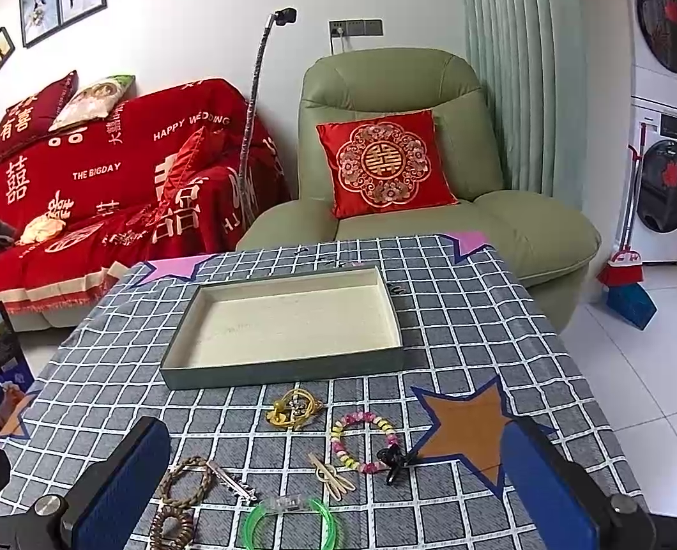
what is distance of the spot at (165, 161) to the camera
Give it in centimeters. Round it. Around 163 cm.
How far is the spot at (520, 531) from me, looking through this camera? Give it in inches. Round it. Around 10 in.
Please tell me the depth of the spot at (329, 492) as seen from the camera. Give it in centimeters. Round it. That's 31 cm.
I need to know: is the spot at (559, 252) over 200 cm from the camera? Nope.
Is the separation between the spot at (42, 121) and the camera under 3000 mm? Yep.
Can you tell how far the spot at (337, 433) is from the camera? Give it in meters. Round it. Estimated at 0.36 m.
